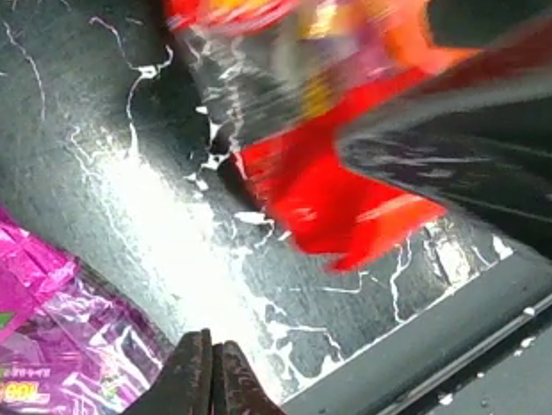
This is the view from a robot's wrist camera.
How far does the camera sit from the spot at (527, 118)? A rough figure will do.
13 centimeters.
What distance separates the spot at (16, 118) from the spot at (73, 337)? A rough figure will do.
9 centimeters.
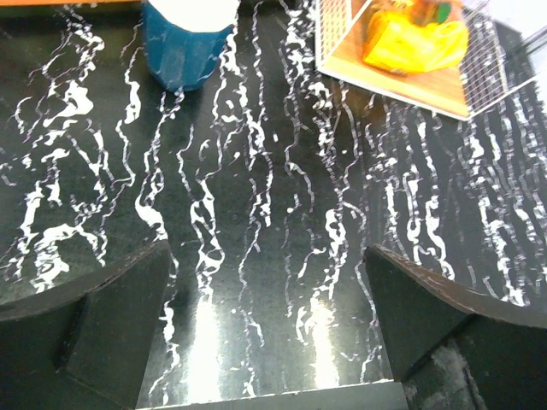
How far does the camera sit from the spot at (57, 387)? A rough figure will do.
7 centimeters.
What distance separates the spot at (200, 395) from the spot at (357, 22)? A rough figure will do.
55 centimeters.
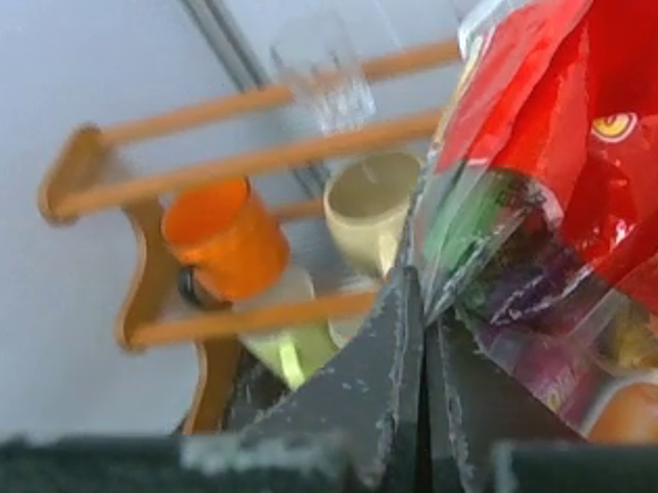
How far does the camera sit from the spot at (178, 95)? A rough figure will do.
89 centimeters.
What distance separates the spot at (527, 113) from the spot at (550, 435)? A rough figure will do.
6 centimeters.
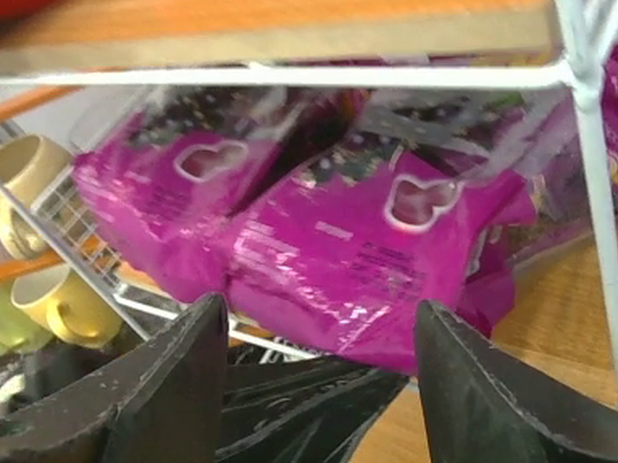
How far does the camera sit from the spot at (589, 383)? A rough figure will do.
21 centimeters.
What distance separates the spot at (86, 262) from the spot at (352, 218)? A rough figure will do.
21 centimeters.
